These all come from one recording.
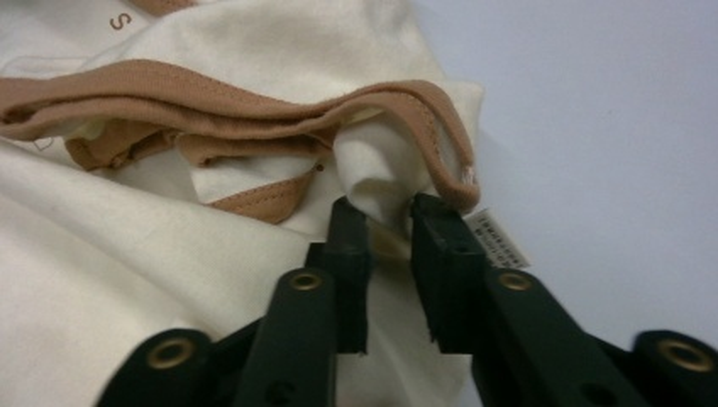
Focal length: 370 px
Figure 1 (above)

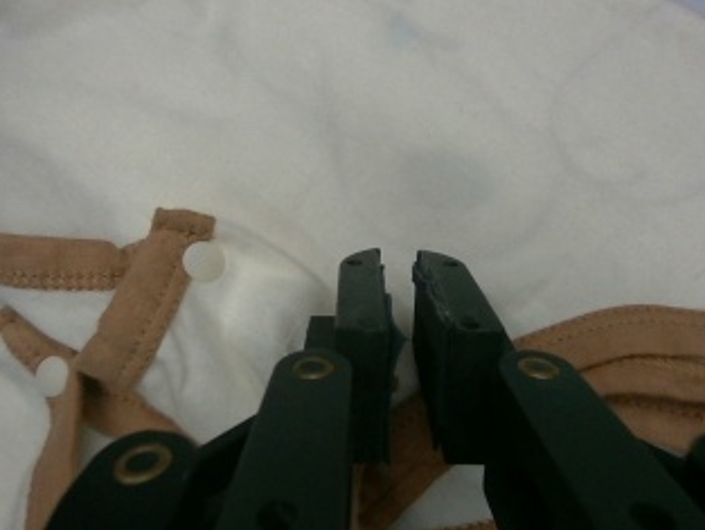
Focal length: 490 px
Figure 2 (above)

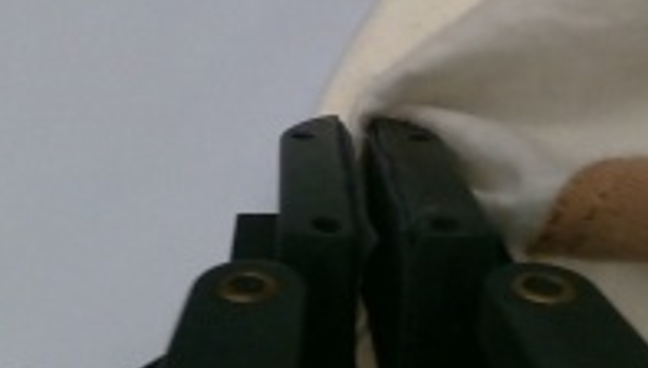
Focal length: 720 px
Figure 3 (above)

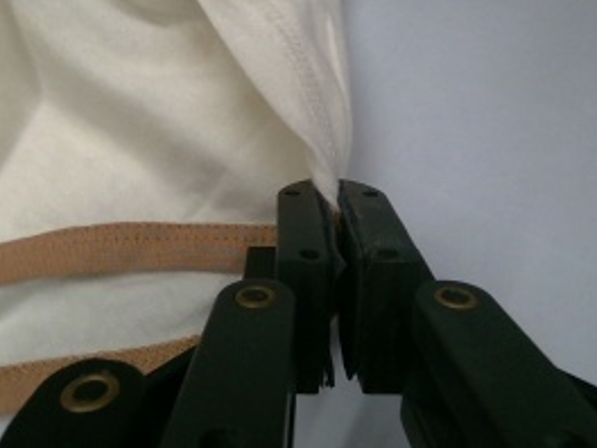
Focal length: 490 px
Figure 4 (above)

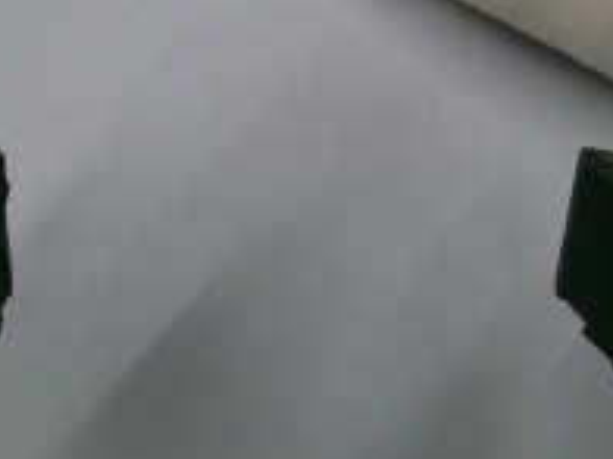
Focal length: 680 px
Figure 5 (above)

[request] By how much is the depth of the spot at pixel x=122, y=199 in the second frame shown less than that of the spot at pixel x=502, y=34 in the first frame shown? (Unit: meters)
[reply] 0.030 meters
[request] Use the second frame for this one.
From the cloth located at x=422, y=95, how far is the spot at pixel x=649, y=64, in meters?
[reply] 0.070 meters
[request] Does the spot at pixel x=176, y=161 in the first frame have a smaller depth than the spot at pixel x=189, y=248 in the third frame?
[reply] yes
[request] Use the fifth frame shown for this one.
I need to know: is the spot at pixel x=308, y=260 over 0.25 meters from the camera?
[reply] no
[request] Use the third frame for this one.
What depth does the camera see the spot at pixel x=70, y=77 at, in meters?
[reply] 0.193 meters
